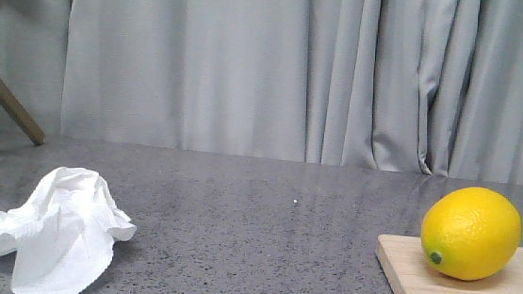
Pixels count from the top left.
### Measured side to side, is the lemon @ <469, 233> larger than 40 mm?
yes

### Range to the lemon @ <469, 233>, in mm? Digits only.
327

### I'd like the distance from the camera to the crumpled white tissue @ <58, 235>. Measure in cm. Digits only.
34.2

